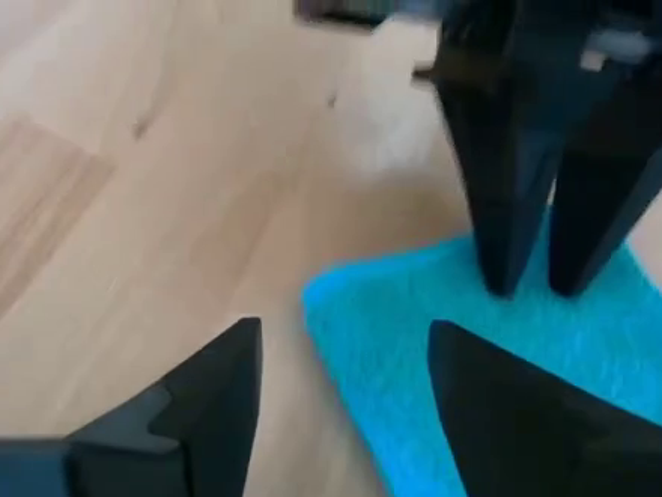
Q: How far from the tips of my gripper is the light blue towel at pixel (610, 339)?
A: 11.5 cm
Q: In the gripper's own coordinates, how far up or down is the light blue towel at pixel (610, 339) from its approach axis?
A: 2.6 cm down
